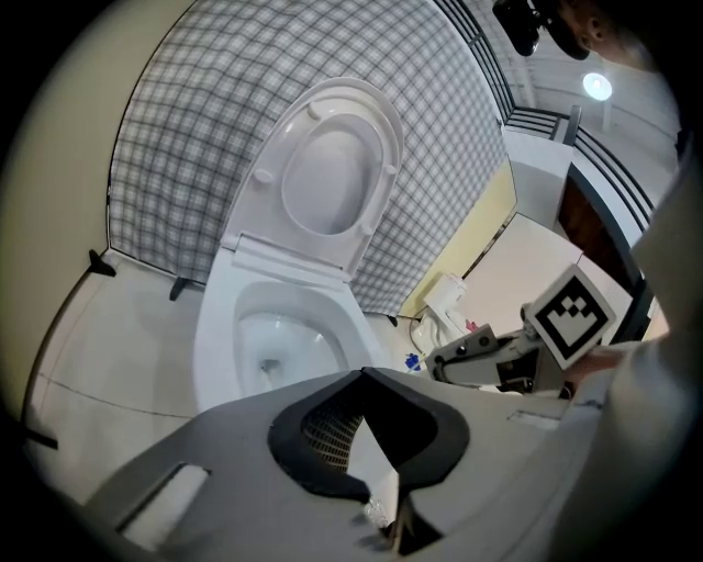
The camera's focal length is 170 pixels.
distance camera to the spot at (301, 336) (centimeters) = 46.3
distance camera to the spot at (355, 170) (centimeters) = 42.8
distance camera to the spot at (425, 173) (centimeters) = 73.6
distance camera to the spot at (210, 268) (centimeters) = 60.0
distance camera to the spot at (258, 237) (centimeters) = 35.7
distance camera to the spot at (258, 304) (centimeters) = 36.3
